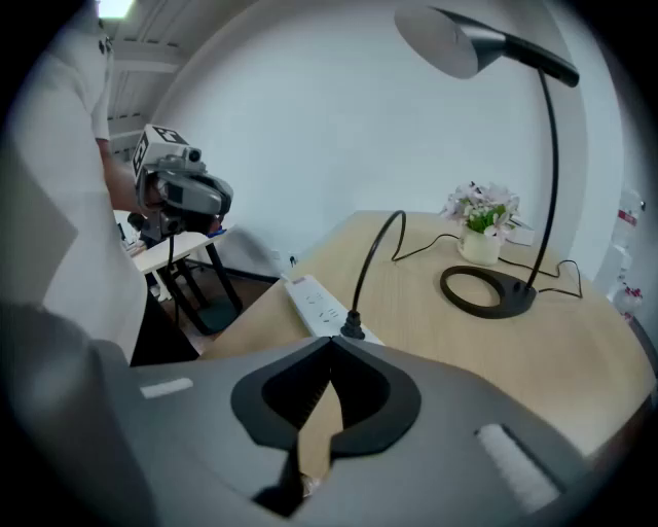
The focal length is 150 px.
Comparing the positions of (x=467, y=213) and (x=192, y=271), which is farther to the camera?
(x=192, y=271)

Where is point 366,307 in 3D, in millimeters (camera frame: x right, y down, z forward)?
(63, 80, 261)

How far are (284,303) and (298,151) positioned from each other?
3.219 feet

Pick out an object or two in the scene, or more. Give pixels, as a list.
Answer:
- strip (316, 305)

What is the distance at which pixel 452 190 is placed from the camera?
0.659 m

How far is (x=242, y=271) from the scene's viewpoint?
5.716 ft

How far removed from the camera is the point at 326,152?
81.2 cm

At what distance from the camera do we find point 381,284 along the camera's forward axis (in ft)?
1.009

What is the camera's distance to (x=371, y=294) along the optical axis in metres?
0.285

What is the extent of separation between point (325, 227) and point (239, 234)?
3.177 feet

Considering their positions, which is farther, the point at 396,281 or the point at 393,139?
the point at 393,139

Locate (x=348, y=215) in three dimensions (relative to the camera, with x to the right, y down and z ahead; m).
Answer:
(0.112, -0.292, 0.964)

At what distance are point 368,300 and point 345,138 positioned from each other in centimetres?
88.9

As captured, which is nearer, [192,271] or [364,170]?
[364,170]

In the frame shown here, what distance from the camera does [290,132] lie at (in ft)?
2.658

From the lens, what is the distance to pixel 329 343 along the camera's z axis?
3.88 inches

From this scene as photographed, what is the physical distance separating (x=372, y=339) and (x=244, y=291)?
176.9 centimetres

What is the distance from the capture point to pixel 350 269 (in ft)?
1.223
